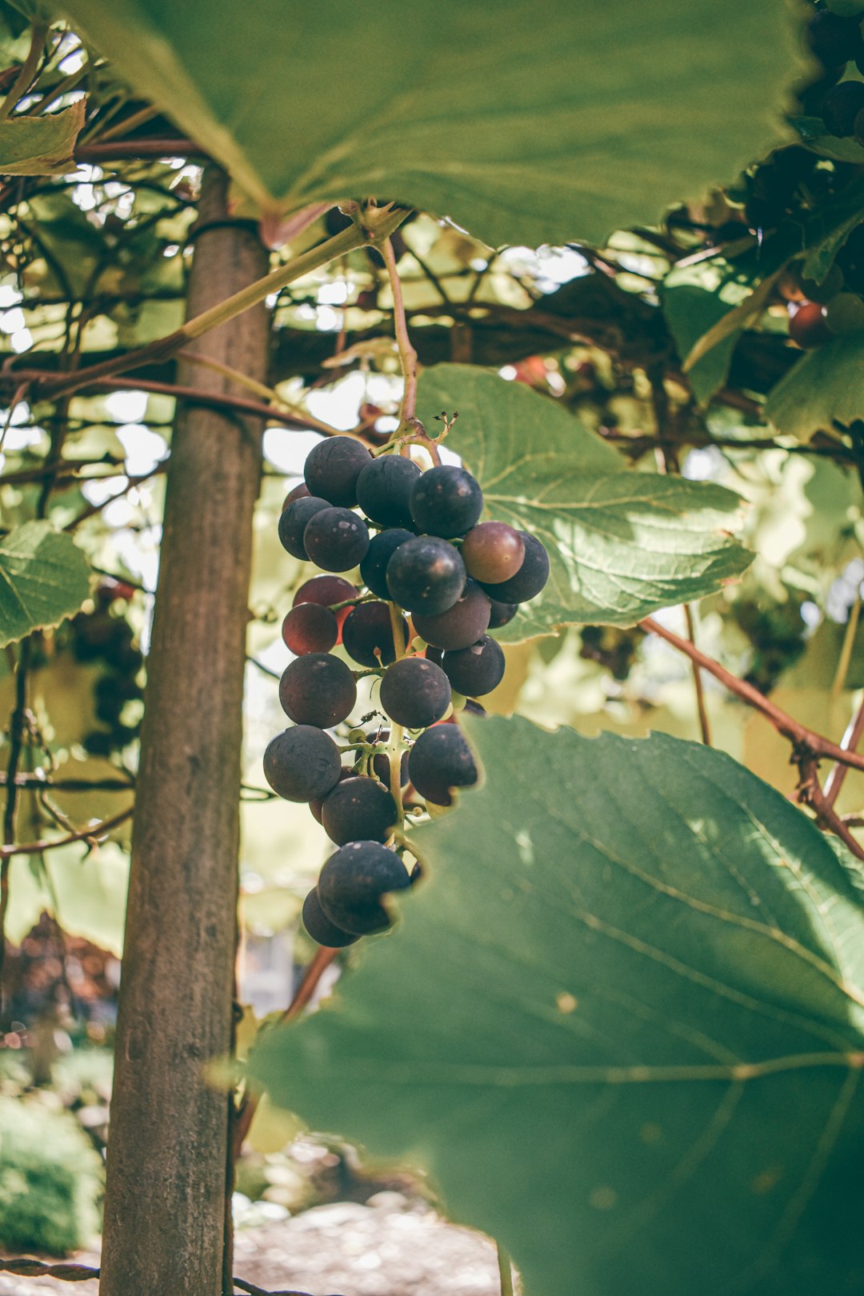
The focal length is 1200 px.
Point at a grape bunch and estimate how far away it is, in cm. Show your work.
Position in the image: (397, 647)
Opposite edges: (342, 946), (412, 460)
Size in pixels = √((412 − 342)² + (946 − 460)²) = 491 px
Real size ≈ 11.1 cm
Depth = focal length × real size / size in pixels = 1200 × 11.1 / 491 = 27.1 cm
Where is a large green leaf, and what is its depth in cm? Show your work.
Position in the image: (583, 507)
Opposite edges: (420, 380), (700, 595)
Size in pixels = √((700 − 420)² + (595 − 380)²) = 353 px
Real size ≈ 10.4 cm
Depth = focal length × real size / size in pixels = 1200 × 10.4 / 353 = 35.4 cm
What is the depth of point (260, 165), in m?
0.20
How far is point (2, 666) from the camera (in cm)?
46.7
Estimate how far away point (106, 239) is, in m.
0.49
